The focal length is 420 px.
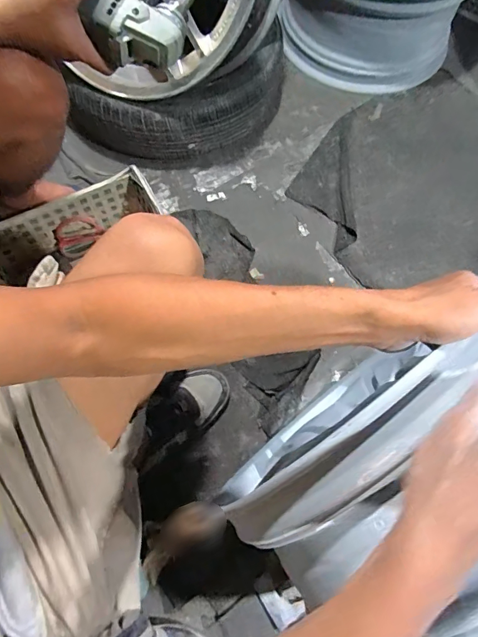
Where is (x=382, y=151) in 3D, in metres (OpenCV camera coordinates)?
(0.327, -0.390, 0.966)

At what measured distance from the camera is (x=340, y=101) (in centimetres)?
100.6

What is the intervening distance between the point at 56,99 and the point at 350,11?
2.542ft

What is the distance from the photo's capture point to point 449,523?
0.866ft

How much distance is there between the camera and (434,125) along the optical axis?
3.335 ft

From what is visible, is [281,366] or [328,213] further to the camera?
[328,213]

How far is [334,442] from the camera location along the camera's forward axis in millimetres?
332

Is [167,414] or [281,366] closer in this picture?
[167,414]

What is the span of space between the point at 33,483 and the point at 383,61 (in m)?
1.128

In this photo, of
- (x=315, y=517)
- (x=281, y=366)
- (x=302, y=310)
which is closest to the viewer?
(x=302, y=310)

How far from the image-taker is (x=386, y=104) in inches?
40.44

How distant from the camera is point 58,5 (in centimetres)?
36.5

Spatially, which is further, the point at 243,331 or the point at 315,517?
the point at 315,517

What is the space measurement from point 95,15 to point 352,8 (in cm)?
75.8

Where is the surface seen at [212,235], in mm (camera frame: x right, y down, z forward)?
(-57, -178, 866)

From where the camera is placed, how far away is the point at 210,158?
3.072ft

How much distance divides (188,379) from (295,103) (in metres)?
0.719

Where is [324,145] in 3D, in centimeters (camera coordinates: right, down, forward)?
(19.7, -40.7, 96.5)

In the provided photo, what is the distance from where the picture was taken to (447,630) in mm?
332

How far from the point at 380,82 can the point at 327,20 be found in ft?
0.679

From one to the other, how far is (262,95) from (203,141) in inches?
6.07

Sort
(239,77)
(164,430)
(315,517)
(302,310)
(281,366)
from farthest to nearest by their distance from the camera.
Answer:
(239,77) → (281,366) → (164,430) → (315,517) → (302,310)

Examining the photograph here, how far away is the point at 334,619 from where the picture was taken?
26.9 cm
